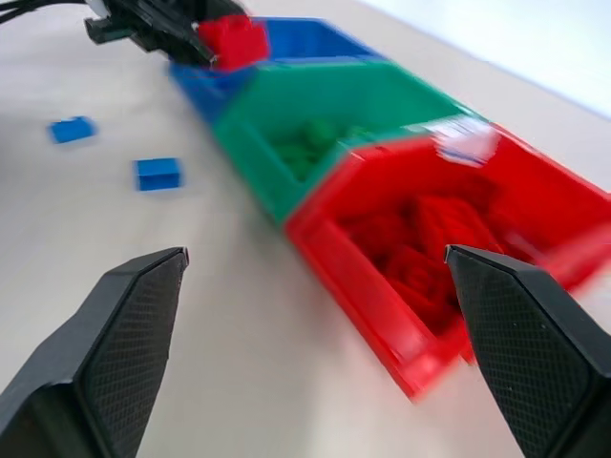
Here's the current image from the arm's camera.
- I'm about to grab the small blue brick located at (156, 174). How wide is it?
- Best guess: 3.1 centimeters.
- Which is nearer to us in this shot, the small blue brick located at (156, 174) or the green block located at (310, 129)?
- The nearer one is the small blue brick.
